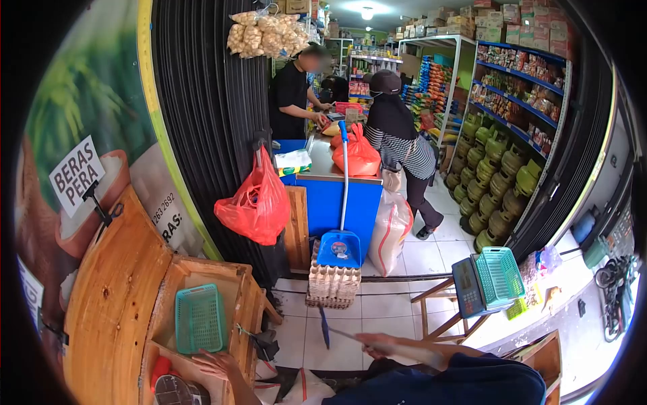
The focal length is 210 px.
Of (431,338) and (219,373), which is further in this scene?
(431,338)

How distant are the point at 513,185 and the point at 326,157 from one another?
163.7 centimetres

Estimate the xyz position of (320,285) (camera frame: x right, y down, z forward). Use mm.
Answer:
(-64, 446, 1184)

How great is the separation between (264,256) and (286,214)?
397 millimetres

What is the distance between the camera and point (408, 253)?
5.781ft

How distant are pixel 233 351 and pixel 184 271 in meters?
0.492

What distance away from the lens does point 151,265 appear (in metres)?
0.610

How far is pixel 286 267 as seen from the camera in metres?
1.532

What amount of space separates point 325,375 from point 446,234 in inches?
66.34

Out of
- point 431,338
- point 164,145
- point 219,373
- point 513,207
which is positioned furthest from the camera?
point 513,207

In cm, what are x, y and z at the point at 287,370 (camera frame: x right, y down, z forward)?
(-28.8, 105.9, 104.8)

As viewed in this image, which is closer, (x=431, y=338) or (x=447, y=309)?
(x=431, y=338)

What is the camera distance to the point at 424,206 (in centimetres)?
167.6

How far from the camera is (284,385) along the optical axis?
1.017m

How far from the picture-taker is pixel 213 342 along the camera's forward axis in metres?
0.651

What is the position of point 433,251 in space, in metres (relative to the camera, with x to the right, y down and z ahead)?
(0.943, 0.379, 1.729)

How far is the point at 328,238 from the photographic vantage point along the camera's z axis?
50.94 inches

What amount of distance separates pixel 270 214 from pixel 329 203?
0.426 metres

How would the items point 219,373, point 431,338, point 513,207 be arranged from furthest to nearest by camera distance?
1. point 513,207
2. point 431,338
3. point 219,373

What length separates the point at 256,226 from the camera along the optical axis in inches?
32.99

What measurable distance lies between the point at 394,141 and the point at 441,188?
5.346 ft

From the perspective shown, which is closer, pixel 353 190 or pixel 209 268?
pixel 209 268

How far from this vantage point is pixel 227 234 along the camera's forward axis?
42.26 inches
